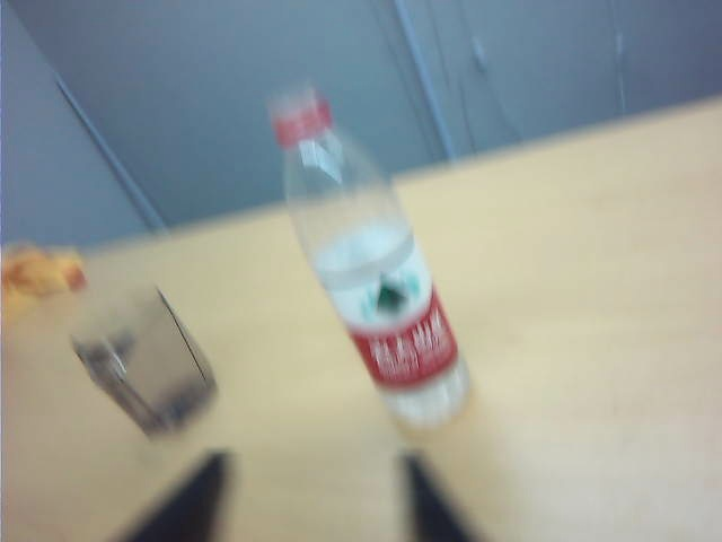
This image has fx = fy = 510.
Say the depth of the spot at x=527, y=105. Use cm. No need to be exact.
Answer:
178 centimeters.
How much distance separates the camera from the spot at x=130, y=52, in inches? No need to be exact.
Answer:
Depth: 86 inches.
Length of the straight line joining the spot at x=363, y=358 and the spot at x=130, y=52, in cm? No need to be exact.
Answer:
234 centimeters or so.
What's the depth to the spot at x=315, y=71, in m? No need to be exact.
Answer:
Estimated at 1.97 meters.
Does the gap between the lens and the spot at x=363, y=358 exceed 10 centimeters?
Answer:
Yes.
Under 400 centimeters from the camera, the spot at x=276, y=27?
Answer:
Yes.
